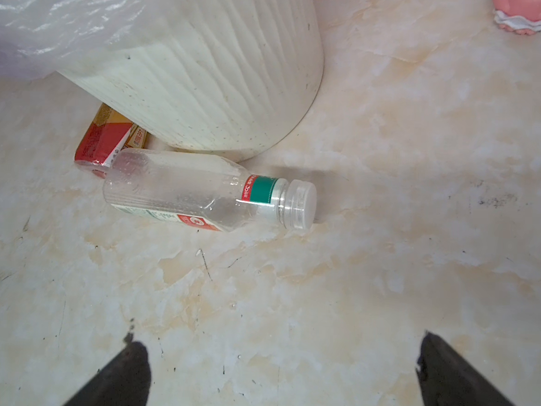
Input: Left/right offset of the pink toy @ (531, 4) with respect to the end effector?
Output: Right by 215 mm
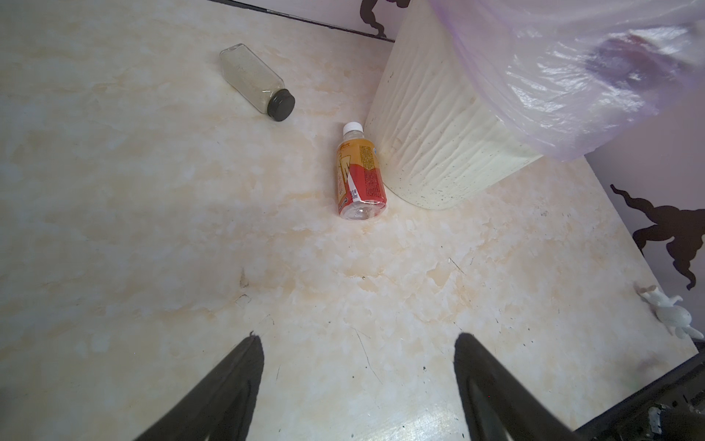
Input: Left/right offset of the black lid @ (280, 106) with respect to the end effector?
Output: Left by 104 mm
